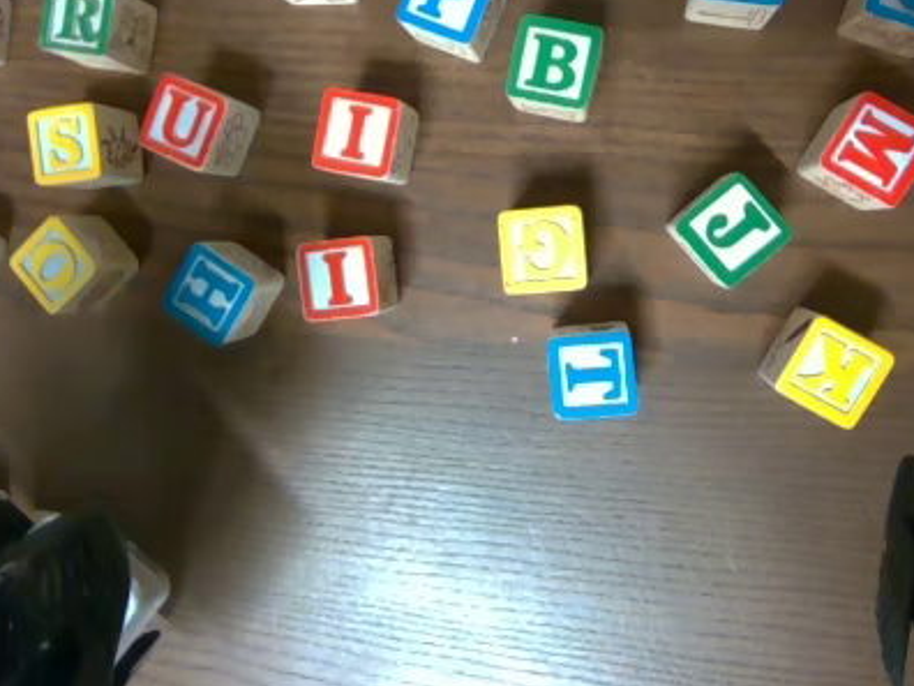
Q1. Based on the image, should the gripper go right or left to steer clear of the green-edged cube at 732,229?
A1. left

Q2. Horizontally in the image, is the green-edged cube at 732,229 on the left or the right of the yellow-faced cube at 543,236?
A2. right

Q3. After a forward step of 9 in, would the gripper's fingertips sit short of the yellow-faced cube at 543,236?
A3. no

